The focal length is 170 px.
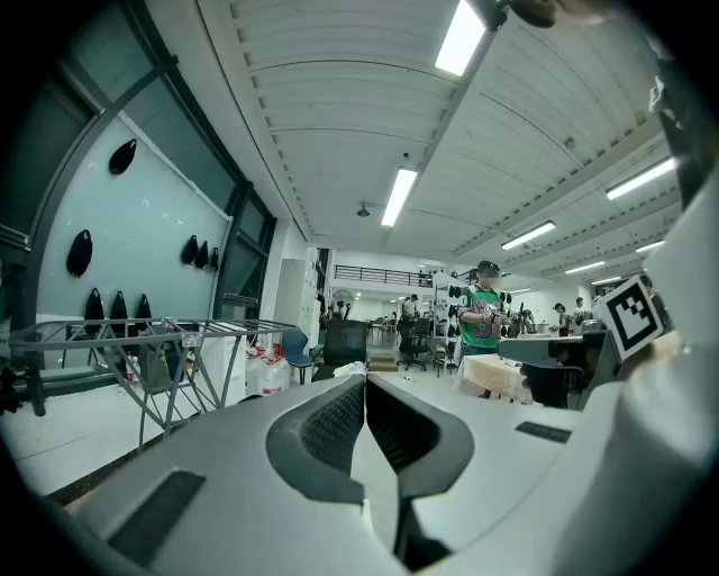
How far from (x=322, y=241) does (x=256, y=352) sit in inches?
114.86

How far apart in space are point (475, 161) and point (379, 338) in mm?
3956

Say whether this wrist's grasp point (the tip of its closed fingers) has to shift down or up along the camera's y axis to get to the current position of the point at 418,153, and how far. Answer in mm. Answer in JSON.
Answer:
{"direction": "up", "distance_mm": 1621}

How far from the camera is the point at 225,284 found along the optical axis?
1.629 m

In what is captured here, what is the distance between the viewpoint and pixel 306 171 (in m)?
1.978

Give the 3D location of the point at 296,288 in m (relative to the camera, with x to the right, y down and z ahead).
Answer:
(-1.019, -0.051, 2.530)

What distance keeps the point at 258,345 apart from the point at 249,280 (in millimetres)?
1051

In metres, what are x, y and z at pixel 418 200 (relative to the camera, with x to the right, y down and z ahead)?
(0.871, -1.407, 2.376)

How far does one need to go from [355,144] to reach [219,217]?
67.20 inches

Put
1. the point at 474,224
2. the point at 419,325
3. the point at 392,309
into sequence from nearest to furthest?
the point at 474,224
the point at 419,325
the point at 392,309

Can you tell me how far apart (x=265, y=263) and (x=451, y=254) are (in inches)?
161.98

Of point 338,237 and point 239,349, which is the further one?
point 338,237

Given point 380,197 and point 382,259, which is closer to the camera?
point 380,197

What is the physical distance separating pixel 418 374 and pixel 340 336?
6.173 feet

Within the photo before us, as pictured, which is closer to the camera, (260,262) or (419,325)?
(260,262)

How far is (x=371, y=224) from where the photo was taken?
10.714 feet

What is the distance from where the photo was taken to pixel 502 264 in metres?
3.877

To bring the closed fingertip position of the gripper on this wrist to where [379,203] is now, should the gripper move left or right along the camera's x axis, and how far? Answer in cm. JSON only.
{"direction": "right", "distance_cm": 27.2}

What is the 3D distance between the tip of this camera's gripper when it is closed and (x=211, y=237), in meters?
2.154

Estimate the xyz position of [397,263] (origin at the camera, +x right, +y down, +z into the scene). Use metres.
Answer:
(0.984, -0.787, 4.681)

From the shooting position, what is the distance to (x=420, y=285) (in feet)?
14.906

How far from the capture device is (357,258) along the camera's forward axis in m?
4.616

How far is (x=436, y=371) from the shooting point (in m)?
2.944

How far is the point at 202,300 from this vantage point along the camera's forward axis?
1.393m

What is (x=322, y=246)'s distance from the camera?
153.48 inches

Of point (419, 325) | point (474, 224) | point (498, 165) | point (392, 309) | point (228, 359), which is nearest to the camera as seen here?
point (228, 359)

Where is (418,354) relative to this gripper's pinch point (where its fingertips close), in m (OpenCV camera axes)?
(1.196, 1.295, 3.308)
